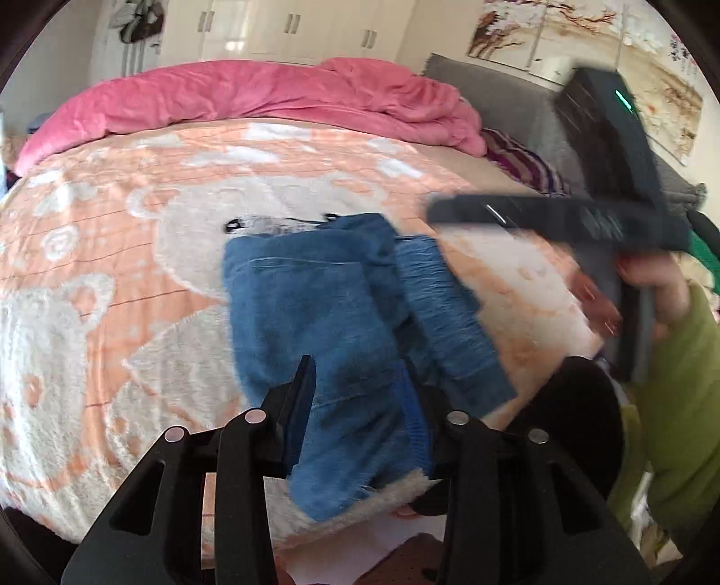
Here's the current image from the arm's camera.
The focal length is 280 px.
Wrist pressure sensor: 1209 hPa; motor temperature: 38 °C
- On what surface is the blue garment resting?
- The blue garment is resting on a bed covered with a patterned orange and white blanket.
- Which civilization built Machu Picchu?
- Machu Picchu was built by the Inca civilization.
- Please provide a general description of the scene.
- A folded blue denim garment lies on a bed with an orange and white patterned cover, and a bundled pink blanket is at the far side. A person in a green sleeve holds a dark device on the right, while black gripper jaws extend from the bottom of the view. White cabinets and wall art are visible in the background.
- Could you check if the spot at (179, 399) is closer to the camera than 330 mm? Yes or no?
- yes
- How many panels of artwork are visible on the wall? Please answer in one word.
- Three
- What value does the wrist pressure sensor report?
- The wrist pressure sensor reports 1209 hPa.
